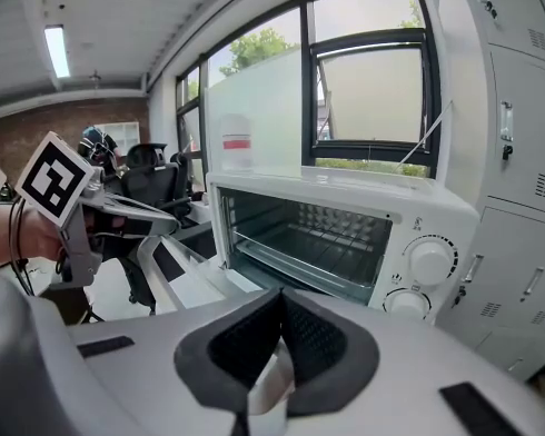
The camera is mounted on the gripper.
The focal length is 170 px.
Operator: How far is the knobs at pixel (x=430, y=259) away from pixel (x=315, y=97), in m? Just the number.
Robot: 1.388
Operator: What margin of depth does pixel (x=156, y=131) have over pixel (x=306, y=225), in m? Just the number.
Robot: 2.110
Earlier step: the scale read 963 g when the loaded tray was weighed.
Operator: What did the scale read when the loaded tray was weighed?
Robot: The scale read 963 g.
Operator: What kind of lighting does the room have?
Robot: Daylight from windows plus a ceiling light
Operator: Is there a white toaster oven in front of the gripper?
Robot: Yes, a white toaster oven sits in front of the gripper.
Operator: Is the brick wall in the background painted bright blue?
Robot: No, the brick wall is brownish.
